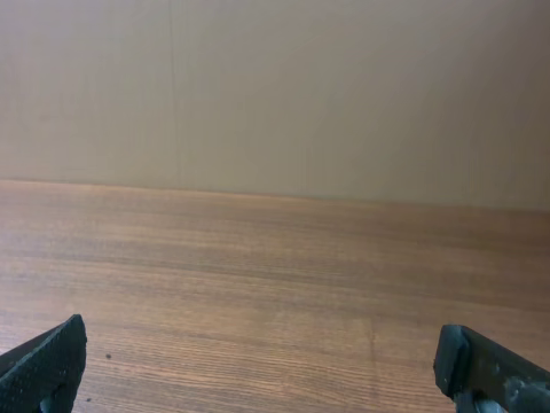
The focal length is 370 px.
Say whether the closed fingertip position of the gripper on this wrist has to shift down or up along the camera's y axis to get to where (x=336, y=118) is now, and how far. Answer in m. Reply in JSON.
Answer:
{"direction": "up", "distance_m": 0.171}

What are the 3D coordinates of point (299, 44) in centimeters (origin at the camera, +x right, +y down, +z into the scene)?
(3.6, -23.5, 53.7)

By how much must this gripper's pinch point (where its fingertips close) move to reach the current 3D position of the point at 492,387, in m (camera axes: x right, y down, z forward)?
(0.047, 0.003, -0.018)

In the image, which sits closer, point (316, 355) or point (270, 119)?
point (316, 355)

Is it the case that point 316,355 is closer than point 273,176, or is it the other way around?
point 316,355

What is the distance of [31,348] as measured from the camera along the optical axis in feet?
0.243

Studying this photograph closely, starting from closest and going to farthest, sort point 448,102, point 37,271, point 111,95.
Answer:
1. point 37,271
2. point 448,102
3. point 111,95

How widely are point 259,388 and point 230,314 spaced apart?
0.291ft

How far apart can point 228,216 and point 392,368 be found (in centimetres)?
32.3

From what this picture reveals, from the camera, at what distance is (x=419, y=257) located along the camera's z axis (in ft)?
1.554

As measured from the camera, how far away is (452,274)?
0.442 metres

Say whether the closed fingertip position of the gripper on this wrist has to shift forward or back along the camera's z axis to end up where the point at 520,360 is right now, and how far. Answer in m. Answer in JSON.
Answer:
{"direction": "back", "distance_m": 0.021}

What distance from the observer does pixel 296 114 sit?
581 millimetres

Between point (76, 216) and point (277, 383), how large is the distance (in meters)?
0.412

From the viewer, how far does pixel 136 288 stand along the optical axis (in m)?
0.404

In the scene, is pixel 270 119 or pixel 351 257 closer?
pixel 351 257

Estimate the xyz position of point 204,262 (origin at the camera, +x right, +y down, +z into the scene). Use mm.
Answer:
(-86, 68, 453)

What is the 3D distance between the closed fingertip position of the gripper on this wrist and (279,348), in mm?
257

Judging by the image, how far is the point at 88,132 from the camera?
0.627 metres

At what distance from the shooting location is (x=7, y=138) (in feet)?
2.123

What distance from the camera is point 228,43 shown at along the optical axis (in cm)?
54.6

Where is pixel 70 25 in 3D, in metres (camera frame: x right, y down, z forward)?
(-0.313, -0.276, 0.556)

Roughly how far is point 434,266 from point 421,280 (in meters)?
0.038

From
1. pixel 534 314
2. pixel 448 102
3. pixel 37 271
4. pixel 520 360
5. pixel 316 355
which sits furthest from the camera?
pixel 448 102

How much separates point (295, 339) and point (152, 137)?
0.428 m

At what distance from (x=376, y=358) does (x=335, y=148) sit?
1.160 ft

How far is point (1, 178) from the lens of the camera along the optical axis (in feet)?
2.236
